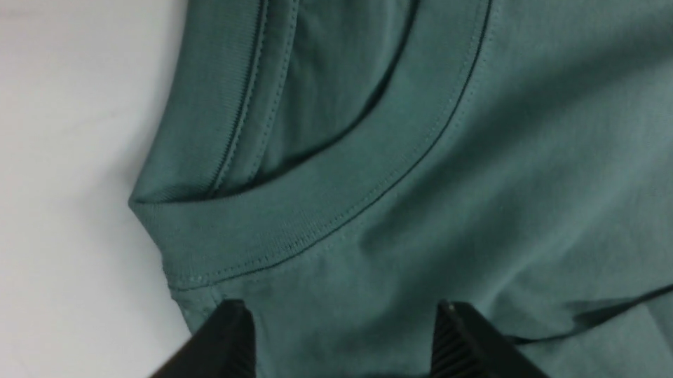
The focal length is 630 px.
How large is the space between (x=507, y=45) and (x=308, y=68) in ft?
0.214

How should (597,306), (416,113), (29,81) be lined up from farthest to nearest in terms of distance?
(597,306)
(416,113)
(29,81)

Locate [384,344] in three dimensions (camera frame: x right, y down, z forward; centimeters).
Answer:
(1.5, 5.0, 20.4)

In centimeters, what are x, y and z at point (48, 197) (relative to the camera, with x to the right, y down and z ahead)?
(-7.9, 0.2, 17.5)

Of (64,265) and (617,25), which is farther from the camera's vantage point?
(617,25)

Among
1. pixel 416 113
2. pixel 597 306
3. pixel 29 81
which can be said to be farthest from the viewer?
pixel 597 306

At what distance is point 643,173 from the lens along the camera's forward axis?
22.9 cm

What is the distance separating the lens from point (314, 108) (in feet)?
0.610

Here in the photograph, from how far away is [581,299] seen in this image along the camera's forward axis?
0.229 meters

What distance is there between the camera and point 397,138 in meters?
0.194

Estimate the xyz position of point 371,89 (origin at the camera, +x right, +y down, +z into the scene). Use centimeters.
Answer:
(1.1, -3.0, 18.8)

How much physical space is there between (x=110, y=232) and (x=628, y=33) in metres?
0.177

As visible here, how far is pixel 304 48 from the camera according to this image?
0.595 ft

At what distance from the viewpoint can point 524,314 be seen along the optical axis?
0.726 ft

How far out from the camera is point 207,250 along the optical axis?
0.181m

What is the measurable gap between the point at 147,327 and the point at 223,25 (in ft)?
0.301

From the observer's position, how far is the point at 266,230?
18.6 centimetres

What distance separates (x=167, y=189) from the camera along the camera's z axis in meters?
0.179

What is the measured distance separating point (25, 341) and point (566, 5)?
0.194 meters

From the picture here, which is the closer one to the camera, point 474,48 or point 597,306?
point 474,48

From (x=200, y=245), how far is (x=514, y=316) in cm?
11.2

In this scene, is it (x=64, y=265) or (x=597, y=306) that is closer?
(x=64, y=265)

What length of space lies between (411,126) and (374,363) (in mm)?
77
